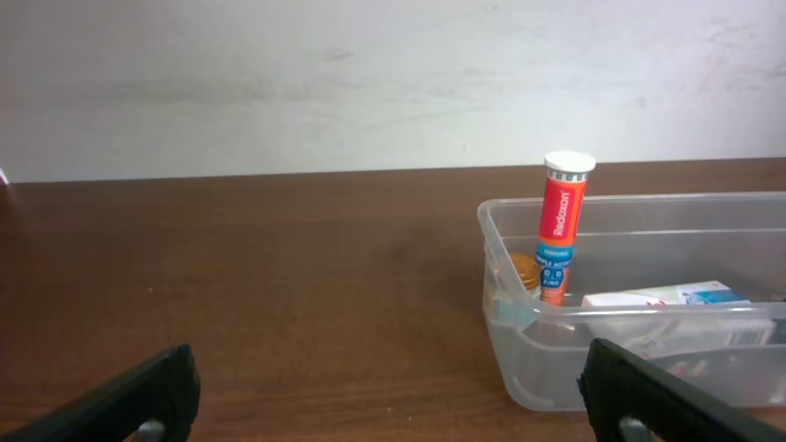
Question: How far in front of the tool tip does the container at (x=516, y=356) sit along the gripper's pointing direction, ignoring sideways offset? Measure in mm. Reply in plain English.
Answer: Projected onto the approach axis, the distance from the fingertips to the container at (x=516, y=356) comes to 119 millimeters.

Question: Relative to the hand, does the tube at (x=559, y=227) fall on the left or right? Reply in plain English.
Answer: To line up with the tube at (x=559, y=227), the gripper must shift right.

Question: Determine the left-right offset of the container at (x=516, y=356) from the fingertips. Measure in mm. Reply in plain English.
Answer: For the fingers to line up with the container at (x=516, y=356), the hand should shift 78 millimeters to the right.

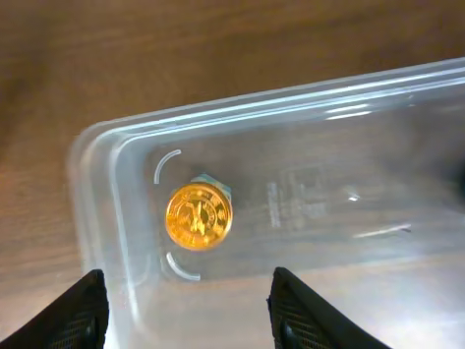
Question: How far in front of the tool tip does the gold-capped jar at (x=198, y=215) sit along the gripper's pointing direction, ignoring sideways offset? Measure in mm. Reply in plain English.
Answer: Projected onto the approach axis, the distance from the fingertips to the gold-capped jar at (x=198, y=215) comes to 87 millimeters.

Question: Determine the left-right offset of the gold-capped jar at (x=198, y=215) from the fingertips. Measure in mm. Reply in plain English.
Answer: For the fingers to line up with the gold-capped jar at (x=198, y=215), the hand should shift 4 millimeters to the right.

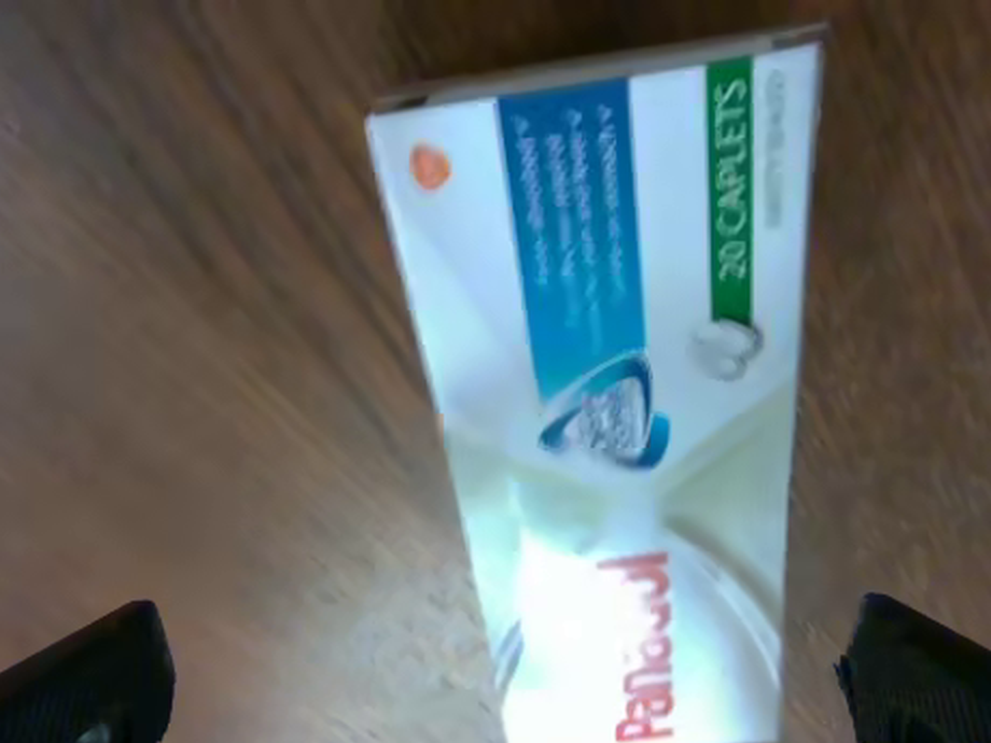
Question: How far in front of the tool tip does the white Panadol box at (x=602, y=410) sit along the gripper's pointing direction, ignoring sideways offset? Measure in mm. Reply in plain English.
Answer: Projected onto the approach axis, the distance from the fingertips to the white Panadol box at (x=602, y=410) comes to 14 millimeters.

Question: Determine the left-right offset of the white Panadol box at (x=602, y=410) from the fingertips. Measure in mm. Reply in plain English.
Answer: For the fingers to line up with the white Panadol box at (x=602, y=410), the hand should shift 13 millimeters to the right.

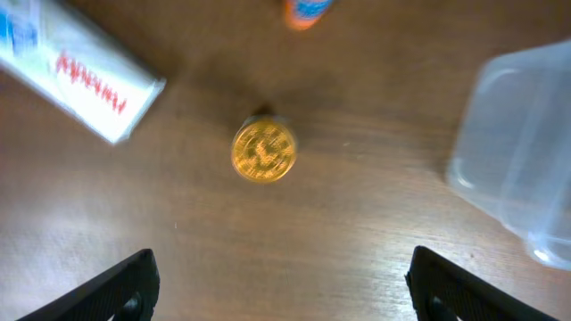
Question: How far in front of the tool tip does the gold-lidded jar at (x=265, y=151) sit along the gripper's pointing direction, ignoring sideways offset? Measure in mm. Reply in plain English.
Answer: Projected onto the approach axis, the distance from the fingertips to the gold-lidded jar at (x=265, y=151) comes to 92 millimeters.

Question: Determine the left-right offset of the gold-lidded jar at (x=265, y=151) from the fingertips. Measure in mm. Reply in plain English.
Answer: For the fingers to line up with the gold-lidded jar at (x=265, y=151), the hand should shift 12 millimeters to the left.

